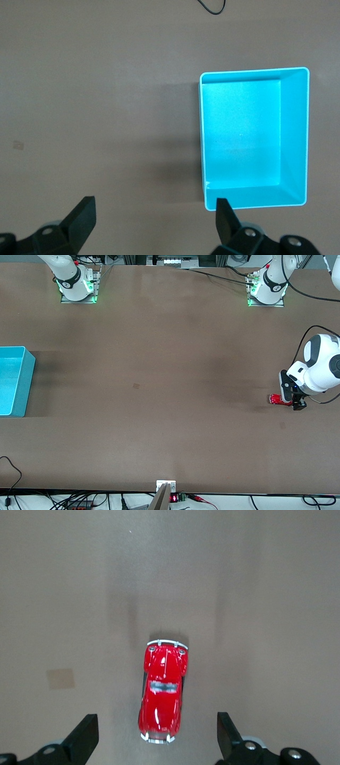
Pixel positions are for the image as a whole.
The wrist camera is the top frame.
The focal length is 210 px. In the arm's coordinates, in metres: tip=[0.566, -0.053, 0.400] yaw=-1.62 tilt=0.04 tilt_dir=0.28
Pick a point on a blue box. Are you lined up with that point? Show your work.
Blue box: at (255, 72)
Going straight down, the gripper lands at: (168, 137)
Gap right in the image ≈ 0.197 m
Gap up in the image ≈ 0.159 m
Image right, in the arm's axes = (cos(yaw), sin(yaw)) = (cos(-1.62), sin(-1.62)) = (-0.049, -0.999)
Image up, in the arm's axes = (-sin(yaw), cos(yaw)) = (0.999, -0.049)
Move = gap right × image right + gap up × image up = 0.197 × (-0.049, -0.999) + 0.159 × (0.999, -0.049) = (0.149, -0.205) m
Target = tip + move = (0.566, -0.053) + (0.149, -0.205) = (0.715, -0.258) m
Distance to move = √(0.149² + (-0.205)²) = 0.253 m
Lined up (within 0.02 m)? 0.253 ≥ 0.02, so no
